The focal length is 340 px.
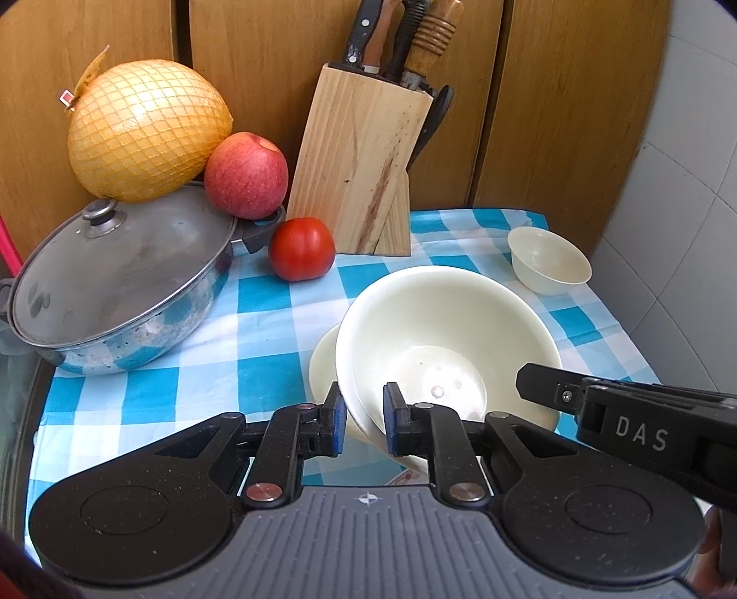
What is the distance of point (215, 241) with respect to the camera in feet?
0.92

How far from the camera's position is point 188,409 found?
247mm

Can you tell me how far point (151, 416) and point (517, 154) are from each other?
0.56 metres

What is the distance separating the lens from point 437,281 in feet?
0.60

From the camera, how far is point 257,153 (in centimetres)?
26.6

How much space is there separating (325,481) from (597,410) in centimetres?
18.8

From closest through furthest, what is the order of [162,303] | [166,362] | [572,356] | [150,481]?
[150,481]
[162,303]
[166,362]
[572,356]

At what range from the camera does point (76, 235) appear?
0.791ft

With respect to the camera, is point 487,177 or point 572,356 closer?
point 572,356

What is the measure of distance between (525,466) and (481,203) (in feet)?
1.65

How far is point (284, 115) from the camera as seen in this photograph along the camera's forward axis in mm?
345

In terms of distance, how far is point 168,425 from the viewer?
0.23 meters

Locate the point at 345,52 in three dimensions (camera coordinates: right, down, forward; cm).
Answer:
(-2.2, -25.4, 26.8)

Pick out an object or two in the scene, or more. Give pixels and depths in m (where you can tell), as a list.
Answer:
- blue checked cloth [258,331]: 0.312 m
- large cream bowl [441,331]: 0.193 m
- netted pomelo [148,129]: 0.207 m
- small cream bowl [547,267]
- wooden knife block [364,165]: 0.330 m
- lidded steel pot [119,285]: 0.231 m

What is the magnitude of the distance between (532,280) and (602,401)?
0.31 metres

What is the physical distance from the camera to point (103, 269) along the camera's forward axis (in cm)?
22.5

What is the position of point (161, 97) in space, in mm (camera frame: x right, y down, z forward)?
(-170, -176, 205)

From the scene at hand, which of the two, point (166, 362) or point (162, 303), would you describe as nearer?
point (162, 303)
